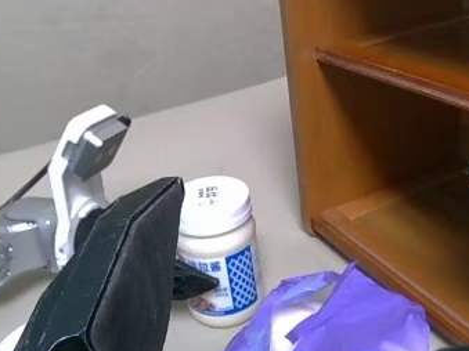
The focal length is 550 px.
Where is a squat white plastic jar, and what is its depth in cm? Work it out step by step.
Location: (216, 239)
Edge pixels: (210, 177), (225, 326)
Span in the image = sqrt((225 - 210)^2 + (326 - 177)^2) = 150 px
Physical span: about 10.1 cm
Depth = focal length * physical span / span in the image = 550 * 10.1 / 150 = 37.0 cm
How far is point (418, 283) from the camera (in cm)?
34.0
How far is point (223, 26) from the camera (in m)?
0.904
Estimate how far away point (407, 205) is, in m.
0.442
